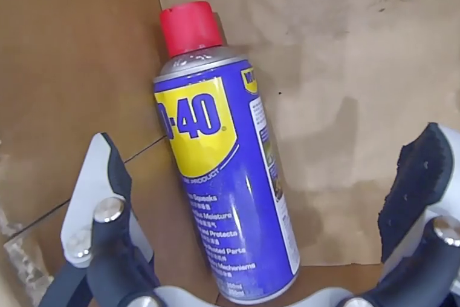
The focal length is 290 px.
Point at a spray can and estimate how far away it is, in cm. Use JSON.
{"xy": [210, 108], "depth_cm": 15.5}
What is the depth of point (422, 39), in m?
0.183
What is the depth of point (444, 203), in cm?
7.3
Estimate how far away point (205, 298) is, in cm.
20.2
